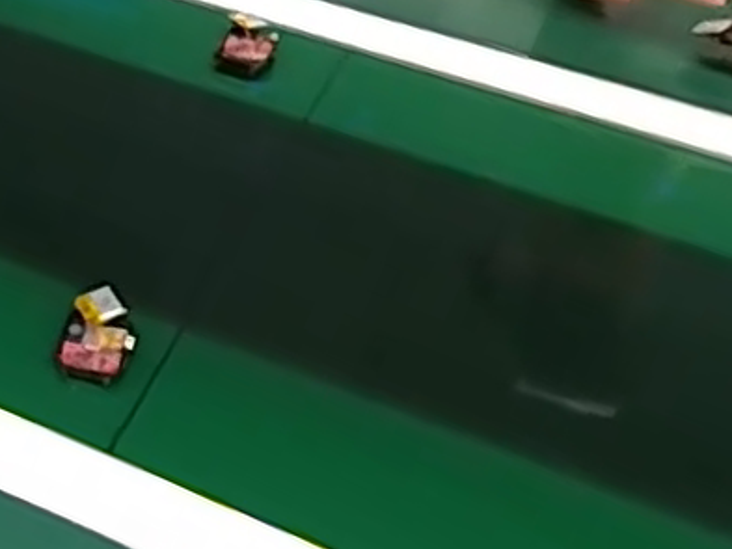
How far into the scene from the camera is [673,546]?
621 millimetres

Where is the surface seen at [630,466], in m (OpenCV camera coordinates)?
(0.241, 0.186, 1.189)

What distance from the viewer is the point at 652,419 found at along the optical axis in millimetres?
1177

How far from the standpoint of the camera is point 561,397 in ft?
3.95

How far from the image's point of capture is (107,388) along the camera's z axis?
56.5 cm

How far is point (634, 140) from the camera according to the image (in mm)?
840

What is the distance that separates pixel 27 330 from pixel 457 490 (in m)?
0.24

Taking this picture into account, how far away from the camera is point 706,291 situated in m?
1.14

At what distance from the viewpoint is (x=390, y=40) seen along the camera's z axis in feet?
2.67

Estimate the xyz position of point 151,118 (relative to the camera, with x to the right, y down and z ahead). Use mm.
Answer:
(-150, -110, 788)

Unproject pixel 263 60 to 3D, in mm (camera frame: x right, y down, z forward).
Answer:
(-72, -144, 777)

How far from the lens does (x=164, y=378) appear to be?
58.0cm

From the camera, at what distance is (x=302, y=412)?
62.3 centimetres
